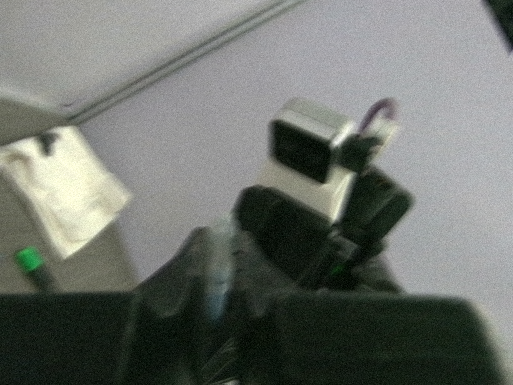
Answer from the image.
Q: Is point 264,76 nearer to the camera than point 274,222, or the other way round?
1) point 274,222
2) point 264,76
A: 1)
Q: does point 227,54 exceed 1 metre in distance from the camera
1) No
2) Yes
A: 1)
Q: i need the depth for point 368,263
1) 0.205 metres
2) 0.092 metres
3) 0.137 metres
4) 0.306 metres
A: 4)
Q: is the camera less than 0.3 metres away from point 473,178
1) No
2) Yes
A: 1)
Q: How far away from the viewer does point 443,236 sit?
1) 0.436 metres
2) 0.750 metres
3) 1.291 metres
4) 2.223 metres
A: 2)
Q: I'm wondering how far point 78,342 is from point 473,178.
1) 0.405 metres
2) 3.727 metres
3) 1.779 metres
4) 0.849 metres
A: 4)
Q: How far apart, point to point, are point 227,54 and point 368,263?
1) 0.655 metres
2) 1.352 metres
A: 1)
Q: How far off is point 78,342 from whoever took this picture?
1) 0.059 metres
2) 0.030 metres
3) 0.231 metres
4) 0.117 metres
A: 2)
